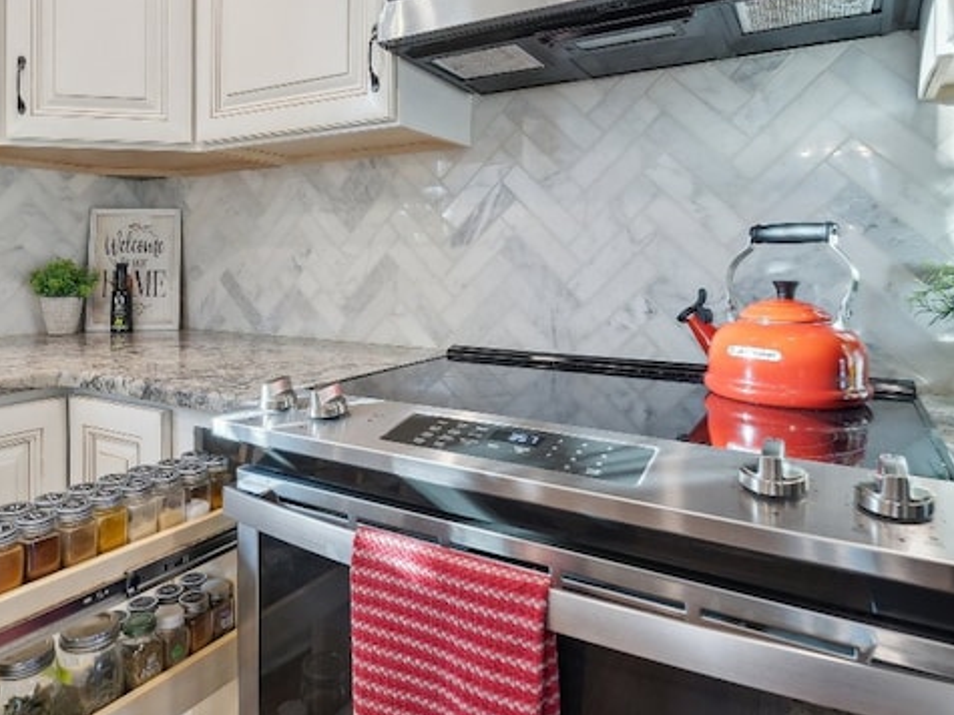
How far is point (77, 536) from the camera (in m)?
0.822
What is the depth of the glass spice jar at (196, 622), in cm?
102.7
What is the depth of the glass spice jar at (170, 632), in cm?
98.0
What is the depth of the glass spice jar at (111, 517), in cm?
88.2
